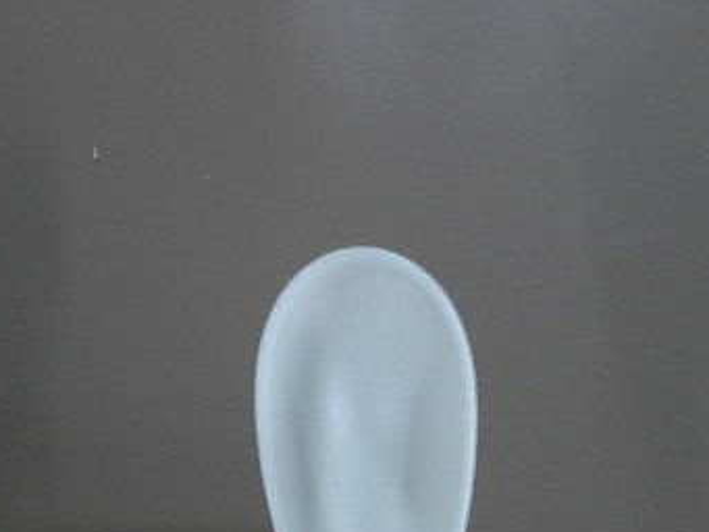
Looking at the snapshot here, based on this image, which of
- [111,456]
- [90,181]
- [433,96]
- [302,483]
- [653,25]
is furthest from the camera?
[653,25]

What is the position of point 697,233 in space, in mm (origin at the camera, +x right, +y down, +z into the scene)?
(115, -11, 331)

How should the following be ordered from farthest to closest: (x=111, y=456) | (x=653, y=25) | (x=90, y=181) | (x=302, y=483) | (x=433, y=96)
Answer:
(x=653, y=25)
(x=433, y=96)
(x=90, y=181)
(x=111, y=456)
(x=302, y=483)

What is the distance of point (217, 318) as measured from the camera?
0.29 meters

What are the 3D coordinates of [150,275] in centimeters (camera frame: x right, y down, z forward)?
(-6.3, 0.3, 29.5)

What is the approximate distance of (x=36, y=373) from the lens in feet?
0.92

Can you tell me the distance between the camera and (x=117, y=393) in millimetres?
284

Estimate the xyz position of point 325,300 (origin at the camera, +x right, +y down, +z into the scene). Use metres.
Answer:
(-0.005, 0.006, 0.180)

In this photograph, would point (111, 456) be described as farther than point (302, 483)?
Yes

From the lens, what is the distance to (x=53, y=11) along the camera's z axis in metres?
0.31

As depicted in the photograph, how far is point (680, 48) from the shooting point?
35.0cm

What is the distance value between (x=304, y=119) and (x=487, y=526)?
5.57 inches

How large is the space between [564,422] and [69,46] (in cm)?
19.8

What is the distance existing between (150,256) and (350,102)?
0.276 feet

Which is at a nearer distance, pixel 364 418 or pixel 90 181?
pixel 364 418

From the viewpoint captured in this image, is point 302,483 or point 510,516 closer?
point 302,483

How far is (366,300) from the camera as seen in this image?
0.18 metres

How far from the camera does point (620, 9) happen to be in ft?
1.15

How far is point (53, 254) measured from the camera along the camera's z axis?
11.50 inches

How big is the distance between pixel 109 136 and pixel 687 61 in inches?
7.94

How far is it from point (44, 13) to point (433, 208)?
14.1 cm

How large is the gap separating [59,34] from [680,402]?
23.2 centimetres

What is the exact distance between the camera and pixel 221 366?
0.29 meters
